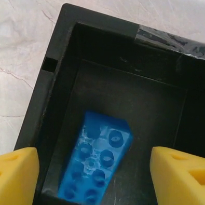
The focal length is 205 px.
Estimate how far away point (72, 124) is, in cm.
17.3
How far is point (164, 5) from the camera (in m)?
0.192
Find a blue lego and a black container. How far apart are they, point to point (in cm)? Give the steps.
Blue lego: at (98, 164), depth ≈ 13.5 cm
Black container: at (41, 106), depth ≈ 10.1 cm
Difference in the image plane ≈ 5.2 cm
Depth difference = 13.5 - 10.1 = 3.4 cm
Straight-line distance = sqrt(difference in the image plane^2 + depth difference^2) = sqrt(5.2^2 + 3.4^2) = 6.2 cm
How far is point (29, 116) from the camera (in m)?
0.101
